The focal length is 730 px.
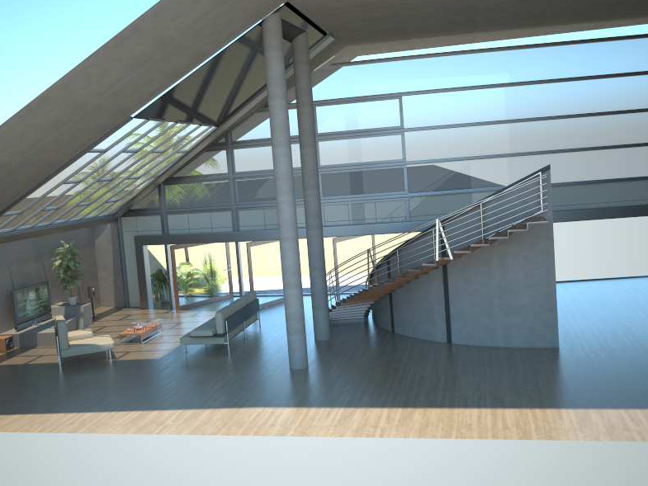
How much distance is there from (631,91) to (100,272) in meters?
16.5

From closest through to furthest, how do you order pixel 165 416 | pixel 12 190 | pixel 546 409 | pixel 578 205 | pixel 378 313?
pixel 546 409
pixel 165 416
pixel 12 190
pixel 378 313
pixel 578 205

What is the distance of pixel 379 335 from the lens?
664 inches

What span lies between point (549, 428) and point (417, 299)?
19.3 ft

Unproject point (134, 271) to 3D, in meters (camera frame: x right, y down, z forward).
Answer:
(-5.95, 0.88, 22.73)

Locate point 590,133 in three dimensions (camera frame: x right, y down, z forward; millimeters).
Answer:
(7072, -2918, 19674)

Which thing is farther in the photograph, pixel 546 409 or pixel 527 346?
pixel 527 346

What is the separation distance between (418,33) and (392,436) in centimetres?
1149

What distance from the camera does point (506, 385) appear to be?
12.6 m

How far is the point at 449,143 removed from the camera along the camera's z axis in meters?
19.8

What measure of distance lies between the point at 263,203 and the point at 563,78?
8.76 meters

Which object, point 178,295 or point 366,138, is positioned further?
point 178,295

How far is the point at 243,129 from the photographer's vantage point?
20798mm

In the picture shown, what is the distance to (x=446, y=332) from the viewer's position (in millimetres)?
15705

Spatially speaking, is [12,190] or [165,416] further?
[12,190]

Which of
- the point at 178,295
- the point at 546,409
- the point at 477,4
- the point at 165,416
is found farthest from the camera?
the point at 178,295

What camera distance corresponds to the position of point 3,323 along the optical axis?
18544 millimetres

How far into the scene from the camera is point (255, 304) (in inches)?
723

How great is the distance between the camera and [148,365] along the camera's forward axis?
15.6 meters

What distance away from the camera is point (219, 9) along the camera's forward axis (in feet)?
39.9

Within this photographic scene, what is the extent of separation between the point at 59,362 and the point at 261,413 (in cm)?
625

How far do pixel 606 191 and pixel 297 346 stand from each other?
1025 cm

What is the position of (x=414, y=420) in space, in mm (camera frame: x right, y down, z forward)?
(1376, 2695, 11241)
